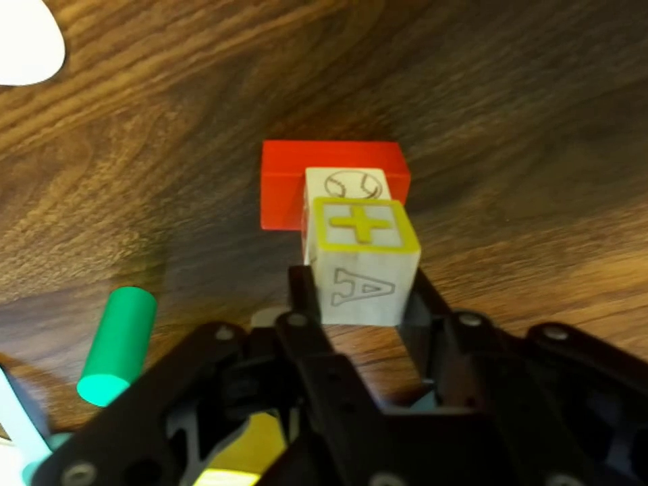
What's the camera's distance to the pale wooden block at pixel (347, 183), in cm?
About 18.3 cm.
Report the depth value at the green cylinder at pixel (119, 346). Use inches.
About 9.8 in.
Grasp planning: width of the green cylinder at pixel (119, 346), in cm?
About 2.7 cm.
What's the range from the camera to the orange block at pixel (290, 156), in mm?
About 205 mm.
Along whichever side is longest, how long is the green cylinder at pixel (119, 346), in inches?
About 2.6 in.
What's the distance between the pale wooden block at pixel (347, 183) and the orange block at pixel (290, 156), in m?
About 0.032 m.
